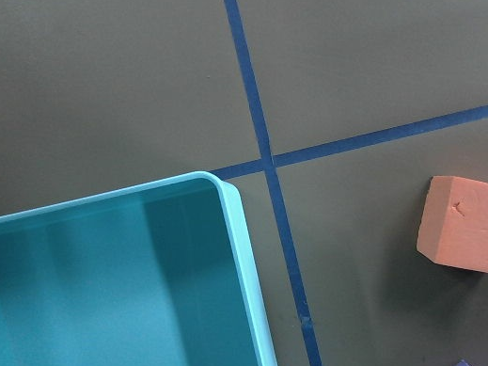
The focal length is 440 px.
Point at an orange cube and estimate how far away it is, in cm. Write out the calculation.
Location: (479, 225)
Edges: (470, 269), (487, 183)
Span in pixels = sqrt((487 - 470)^2 + (269 - 183)^2) = 88 px
Actual span ≈ 5.9 cm
Distance = focal length * actual span / span in pixels = 440 * 5.9 / 88 = 29.5 cm
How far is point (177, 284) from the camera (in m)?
0.366
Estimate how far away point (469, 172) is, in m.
0.354
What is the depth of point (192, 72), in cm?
35.5
